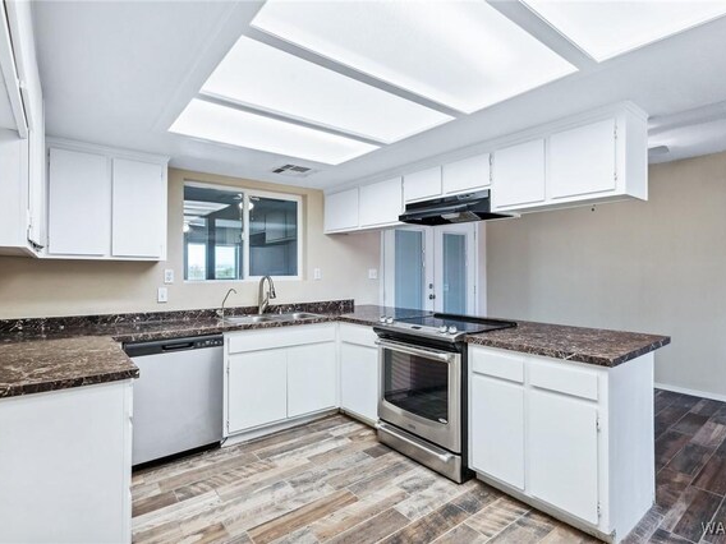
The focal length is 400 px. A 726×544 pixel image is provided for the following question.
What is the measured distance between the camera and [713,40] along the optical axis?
159cm

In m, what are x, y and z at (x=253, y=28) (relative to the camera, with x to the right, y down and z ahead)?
(-0.42, -0.93, 1.52)

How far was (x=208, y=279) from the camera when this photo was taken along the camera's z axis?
3.56 m

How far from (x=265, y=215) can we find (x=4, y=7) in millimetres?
3106

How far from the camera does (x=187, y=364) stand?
8.99 ft

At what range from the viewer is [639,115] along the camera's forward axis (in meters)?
2.22

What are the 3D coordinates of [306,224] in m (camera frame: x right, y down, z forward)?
(-0.60, -0.50, 4.17)

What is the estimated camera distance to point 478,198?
109 inches

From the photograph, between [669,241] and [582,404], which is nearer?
[582,404]

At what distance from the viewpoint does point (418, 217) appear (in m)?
3.17

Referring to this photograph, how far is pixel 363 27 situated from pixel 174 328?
2.25 m

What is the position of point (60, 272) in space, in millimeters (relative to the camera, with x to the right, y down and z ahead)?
(-2159, 4, 2841)

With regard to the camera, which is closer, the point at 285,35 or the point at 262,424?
the point at 285,35

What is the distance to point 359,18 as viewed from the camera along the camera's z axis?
157 centimetres

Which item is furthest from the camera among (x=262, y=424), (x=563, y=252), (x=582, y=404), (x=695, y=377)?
(x=563, y=252)

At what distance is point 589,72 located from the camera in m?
1.82

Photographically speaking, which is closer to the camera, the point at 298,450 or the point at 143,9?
the point at 143,9

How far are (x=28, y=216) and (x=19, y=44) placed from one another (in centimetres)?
82

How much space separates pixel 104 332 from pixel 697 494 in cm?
374

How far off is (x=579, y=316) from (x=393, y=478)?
347 centimetres

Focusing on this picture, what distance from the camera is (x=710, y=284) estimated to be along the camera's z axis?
3.86 metres

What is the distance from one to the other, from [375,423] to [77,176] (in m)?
2.77

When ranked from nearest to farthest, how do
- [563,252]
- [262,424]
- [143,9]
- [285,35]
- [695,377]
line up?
[143,9] < [285,35] < [262,424] < [695,377] < [563,252]
